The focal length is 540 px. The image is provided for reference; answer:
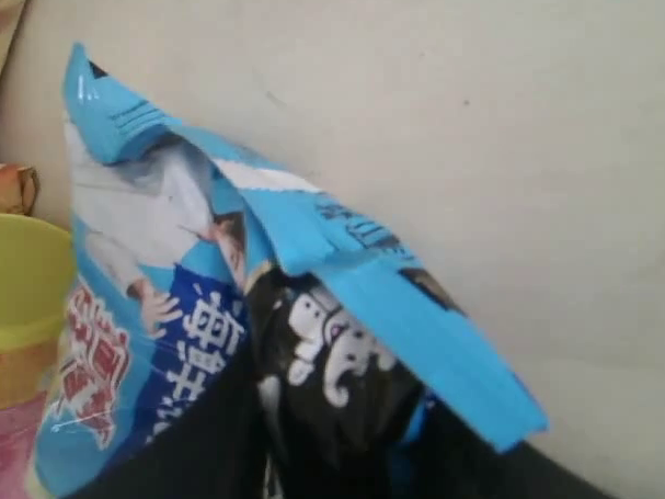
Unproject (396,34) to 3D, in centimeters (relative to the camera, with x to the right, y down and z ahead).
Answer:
(1.4, -4.6, 11.5)

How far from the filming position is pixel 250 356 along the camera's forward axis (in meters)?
0.101

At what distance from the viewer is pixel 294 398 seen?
0.262 ft

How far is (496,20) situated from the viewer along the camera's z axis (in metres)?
0.100

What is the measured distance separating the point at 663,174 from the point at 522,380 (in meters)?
0.048

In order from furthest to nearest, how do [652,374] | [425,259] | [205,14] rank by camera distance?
[205,14]
[425,259]
[652,374]

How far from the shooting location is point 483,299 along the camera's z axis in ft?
0.373

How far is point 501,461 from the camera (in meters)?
0.072

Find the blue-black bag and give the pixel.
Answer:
[198,316]

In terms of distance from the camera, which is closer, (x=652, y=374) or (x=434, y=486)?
(x=434, y=486)

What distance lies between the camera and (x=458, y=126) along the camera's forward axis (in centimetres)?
10.9

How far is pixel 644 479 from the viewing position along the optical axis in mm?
99

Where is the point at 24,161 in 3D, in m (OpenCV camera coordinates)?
(-0.155, -0.044, 0.274)

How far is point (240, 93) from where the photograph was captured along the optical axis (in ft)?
0.505

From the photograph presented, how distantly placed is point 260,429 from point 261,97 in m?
0.093

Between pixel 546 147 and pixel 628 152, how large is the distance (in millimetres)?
14

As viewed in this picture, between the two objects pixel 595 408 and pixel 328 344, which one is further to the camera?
pixel 595 408
